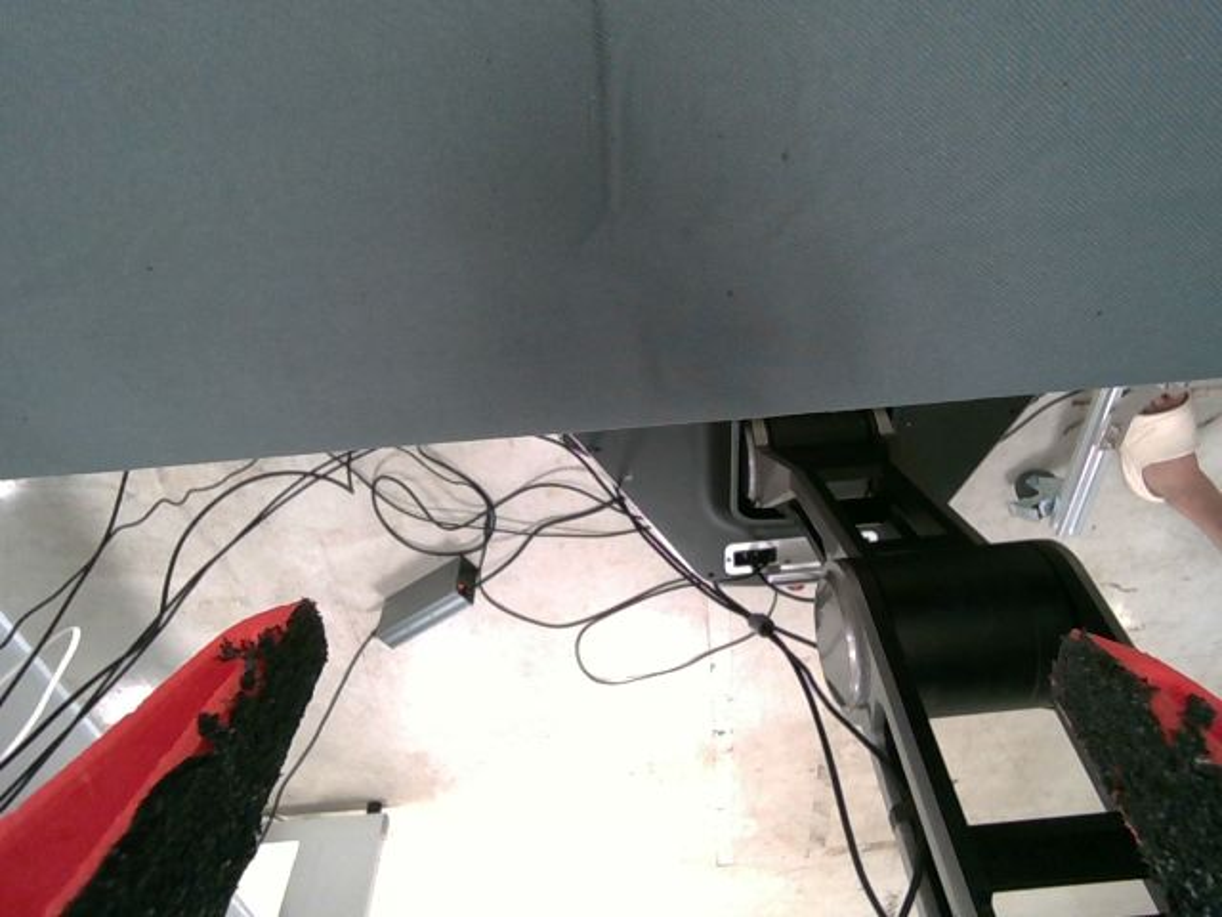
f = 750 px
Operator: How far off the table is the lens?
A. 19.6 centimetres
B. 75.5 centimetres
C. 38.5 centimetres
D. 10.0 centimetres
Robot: A
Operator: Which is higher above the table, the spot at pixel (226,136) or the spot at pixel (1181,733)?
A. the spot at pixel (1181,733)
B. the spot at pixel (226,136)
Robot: A
